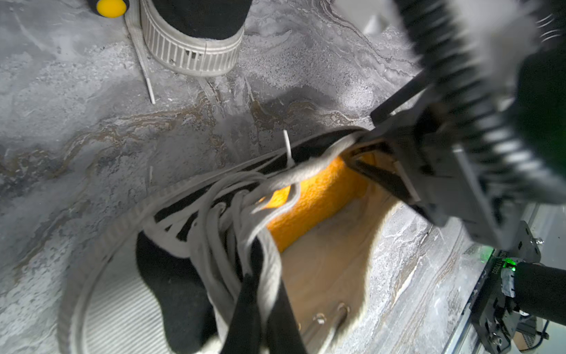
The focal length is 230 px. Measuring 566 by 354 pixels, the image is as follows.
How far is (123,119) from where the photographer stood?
0.157 meters

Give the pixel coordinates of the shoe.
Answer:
[111, 310]

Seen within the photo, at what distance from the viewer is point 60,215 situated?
13.9cm

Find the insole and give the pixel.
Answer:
(316, 203)

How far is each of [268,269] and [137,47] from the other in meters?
0.166

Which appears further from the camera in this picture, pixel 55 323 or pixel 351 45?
pixel 351 45

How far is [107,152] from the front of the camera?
0.497 ft

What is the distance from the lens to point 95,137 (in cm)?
14.9

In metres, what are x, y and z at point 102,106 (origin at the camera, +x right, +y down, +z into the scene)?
(-0.129, -0.047, 0.151)

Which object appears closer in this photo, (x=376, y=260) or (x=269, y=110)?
(x=269, y=110)

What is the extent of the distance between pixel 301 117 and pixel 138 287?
18.1cm

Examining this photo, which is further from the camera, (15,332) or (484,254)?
(484,254)

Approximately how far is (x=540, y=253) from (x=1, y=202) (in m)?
0.662

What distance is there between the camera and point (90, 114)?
0.484 feet

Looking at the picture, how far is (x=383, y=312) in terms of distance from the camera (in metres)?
0.264

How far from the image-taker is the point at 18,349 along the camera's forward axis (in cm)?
12.9

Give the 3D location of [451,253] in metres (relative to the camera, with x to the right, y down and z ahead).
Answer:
(0.218, 0.091, 0.328)

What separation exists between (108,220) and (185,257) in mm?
73

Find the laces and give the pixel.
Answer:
(227, 217)

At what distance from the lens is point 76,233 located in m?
0.143
